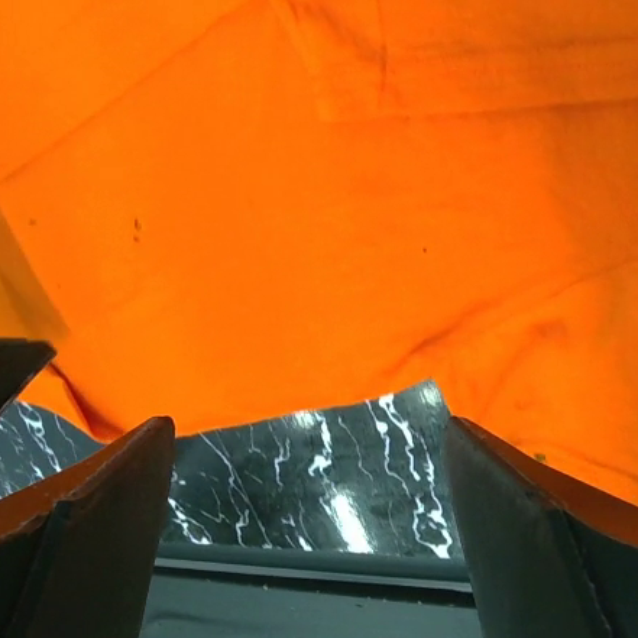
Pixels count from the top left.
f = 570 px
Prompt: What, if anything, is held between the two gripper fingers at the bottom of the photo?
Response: Nothing appears to be held

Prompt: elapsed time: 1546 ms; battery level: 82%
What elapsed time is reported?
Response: 1546 ms

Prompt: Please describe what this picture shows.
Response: A bright orange cloth with a few small dark spots lies over a dark, glossy surface with white veining, with two dark gripper fingers visible at the lower corners.

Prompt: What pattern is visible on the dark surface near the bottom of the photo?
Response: White, marble-like veins

Prompt: From the tips of the fingers, how far forward along the approach axis is the spot at (352, 217)? Use inches. Just the number.
Response: 5.9

